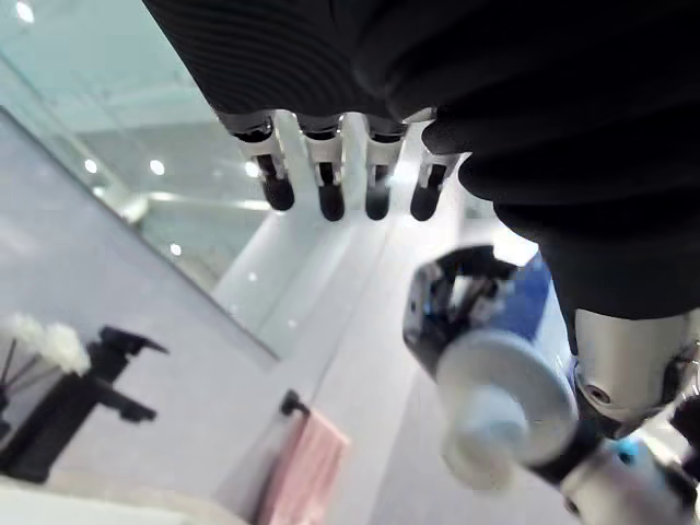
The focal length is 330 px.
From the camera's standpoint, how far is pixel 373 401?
46.15 inches

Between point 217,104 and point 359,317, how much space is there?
1099mm

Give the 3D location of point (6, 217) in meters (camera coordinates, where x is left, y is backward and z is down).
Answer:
(0.485, -0.448, -0.076)

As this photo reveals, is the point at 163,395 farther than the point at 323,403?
No

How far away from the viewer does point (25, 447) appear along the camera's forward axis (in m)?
0.398

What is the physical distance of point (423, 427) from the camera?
3.894 ft

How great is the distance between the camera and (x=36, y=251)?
46.6 cm

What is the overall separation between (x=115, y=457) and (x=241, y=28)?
2.395 feet

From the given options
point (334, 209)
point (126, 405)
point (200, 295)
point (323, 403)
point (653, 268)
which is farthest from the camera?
point (323, 403)

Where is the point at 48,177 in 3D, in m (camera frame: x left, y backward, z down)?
(0.486, -0.514, -0.148)

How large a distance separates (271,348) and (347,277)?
0.369m

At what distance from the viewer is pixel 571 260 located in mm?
96

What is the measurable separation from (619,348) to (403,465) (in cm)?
118.7

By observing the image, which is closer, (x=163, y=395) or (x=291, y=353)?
(x=163, y=395)

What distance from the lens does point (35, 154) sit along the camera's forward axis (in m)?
0.511

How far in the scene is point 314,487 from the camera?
95.3cm

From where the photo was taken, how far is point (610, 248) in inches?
3.25

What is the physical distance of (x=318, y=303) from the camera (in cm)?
103.9

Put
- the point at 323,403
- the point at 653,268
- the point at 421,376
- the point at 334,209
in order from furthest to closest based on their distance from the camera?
1. the point at 421,376
2. the point at 323,403
3. the point at 334,209
4. the point at 653,268

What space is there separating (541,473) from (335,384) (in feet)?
2.794

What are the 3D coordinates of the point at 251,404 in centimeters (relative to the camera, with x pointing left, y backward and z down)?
(27.0, -82.2, 32.7)

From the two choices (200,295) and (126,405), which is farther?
(200,295)

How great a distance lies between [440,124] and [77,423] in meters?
0.590
